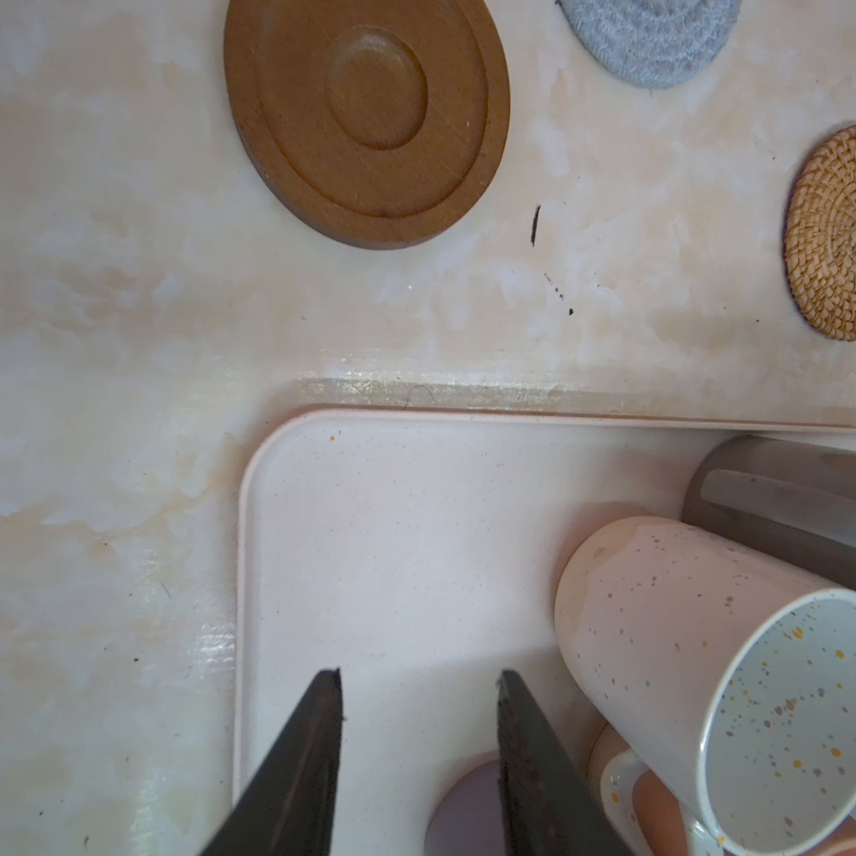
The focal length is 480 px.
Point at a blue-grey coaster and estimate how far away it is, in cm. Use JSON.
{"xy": [653, 40], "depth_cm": 21.6}
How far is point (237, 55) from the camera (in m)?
0.166
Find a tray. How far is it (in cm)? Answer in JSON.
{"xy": [416, 521], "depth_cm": 21.2}
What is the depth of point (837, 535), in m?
0.157
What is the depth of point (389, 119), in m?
0.188
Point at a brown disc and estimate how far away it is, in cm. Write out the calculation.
Position in the image: (368, 87)
Edge pixels: (236, 124), (507, 124)
Span in the image = 507 - 236 = 271 px
Real span ≈ 10.5 cm
Depth = focal length * real span / span in the image = 480 * 10.5 / 271 = 18.6 cm
